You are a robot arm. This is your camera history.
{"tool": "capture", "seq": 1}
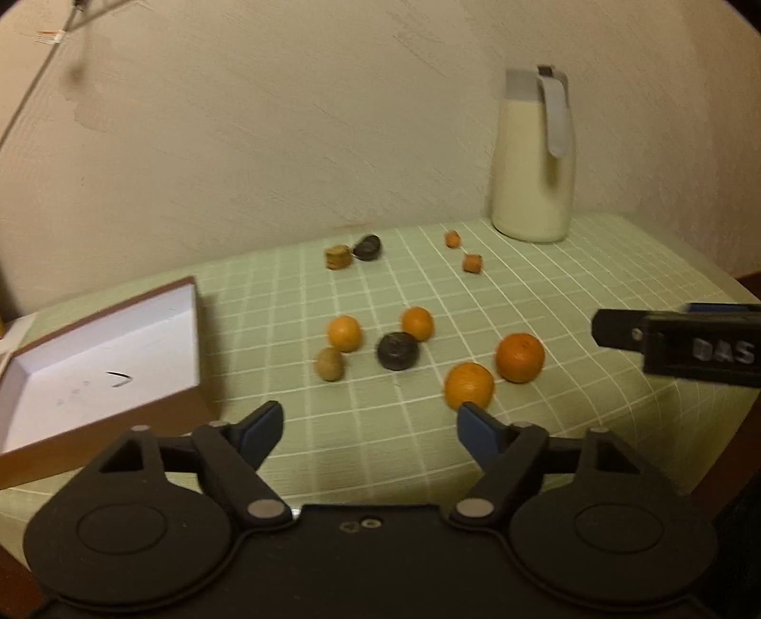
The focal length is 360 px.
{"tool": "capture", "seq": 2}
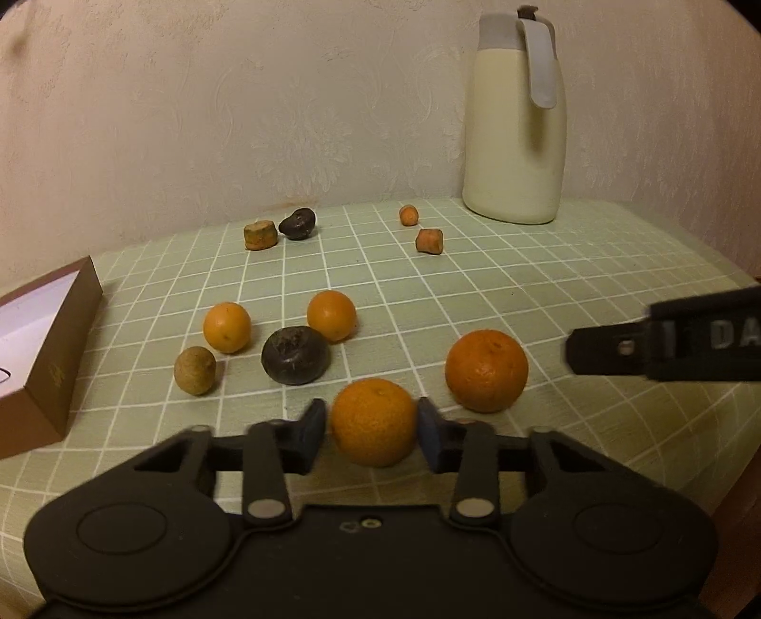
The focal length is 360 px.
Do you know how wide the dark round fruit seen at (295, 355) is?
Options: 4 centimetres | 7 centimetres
4 centimetres
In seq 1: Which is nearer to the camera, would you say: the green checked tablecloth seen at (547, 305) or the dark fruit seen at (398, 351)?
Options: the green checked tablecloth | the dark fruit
the dark fruit
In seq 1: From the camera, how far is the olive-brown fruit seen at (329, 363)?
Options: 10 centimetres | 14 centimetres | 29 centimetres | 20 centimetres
29 centimetres
